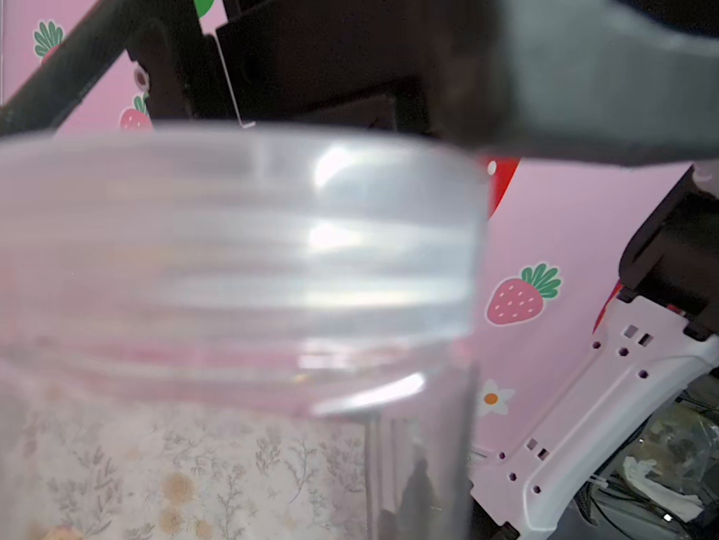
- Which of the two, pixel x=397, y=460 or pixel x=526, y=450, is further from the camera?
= pixel x=526, y=450
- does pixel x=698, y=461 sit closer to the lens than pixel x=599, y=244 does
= no
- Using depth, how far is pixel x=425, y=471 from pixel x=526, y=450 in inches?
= 12.8
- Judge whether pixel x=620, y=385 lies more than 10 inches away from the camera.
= yes
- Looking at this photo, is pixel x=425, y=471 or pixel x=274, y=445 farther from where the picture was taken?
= pixel x=425, y=471
